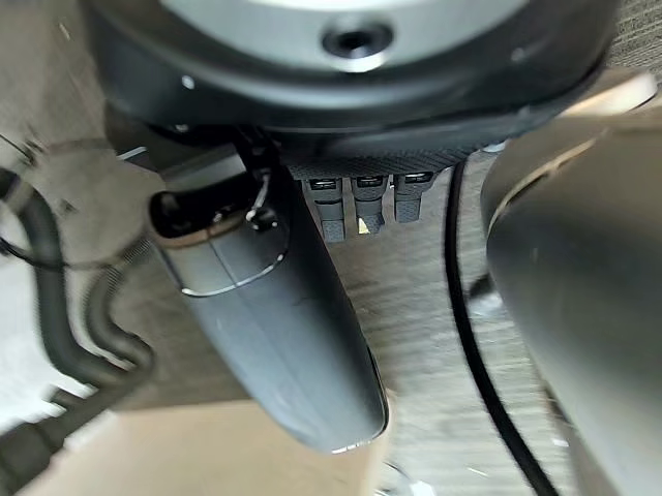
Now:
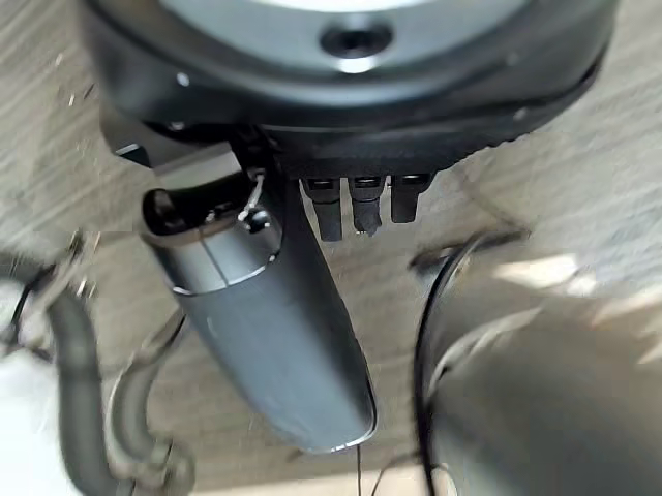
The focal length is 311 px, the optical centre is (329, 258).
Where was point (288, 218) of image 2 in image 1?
on the gripper
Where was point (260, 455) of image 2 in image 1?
hidden
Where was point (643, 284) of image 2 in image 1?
hidden
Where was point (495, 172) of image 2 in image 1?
hidden
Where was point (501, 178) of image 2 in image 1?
hidden
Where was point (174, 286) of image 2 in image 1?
on the gripper
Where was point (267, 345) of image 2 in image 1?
moved
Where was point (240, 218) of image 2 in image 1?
moved
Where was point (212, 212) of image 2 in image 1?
on the gripper
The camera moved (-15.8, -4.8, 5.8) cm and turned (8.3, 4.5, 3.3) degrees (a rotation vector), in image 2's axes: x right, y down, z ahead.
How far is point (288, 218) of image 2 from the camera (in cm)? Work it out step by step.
Same point in image 1: it moves with the camera, so can't triangulate
Estimated depth ≈ 7.0 cm
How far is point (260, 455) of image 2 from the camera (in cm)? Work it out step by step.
Same point in image 1: hidden, so can't triangulate
Estimated depth ≈ 86.7 cm
